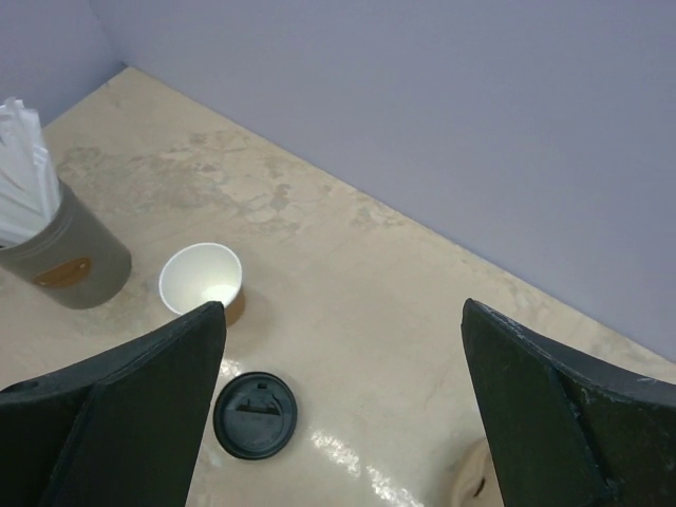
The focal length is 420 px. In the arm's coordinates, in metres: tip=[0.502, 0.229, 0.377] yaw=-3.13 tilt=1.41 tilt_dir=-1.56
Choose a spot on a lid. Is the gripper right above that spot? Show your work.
Lid: pixel (257, 411)
Spot straight below the gripper: (338, 441)
Error right in the image ≈ -0.091 m
Error up in the image ≈ 0.030 m
Image right, in the arm's axes = (cos(yaw), sin(yaw)) = (cos(-3.13), sin(-3.13)) = (-1.000, -0.012)
Image up, in the arm's axes = (-sin(yaw), cos(yaw)) = (0.012, -1.000)
Move = error right * image right + error up * image up = -0.091 * (-1.000, -0.012) + 0.030 * (0.012, -1.000) = (0.091, -0.029) m
New position = tip + move = (0.502, 0.229) + (0.091, -0.029) = (0.593, 0.200) m
Distance to move = sqrt(0.091^2 + (-0.029)^2) = 0.096 m
Lined up (within 0.02 m)? 0.096 >= 0.02, so no
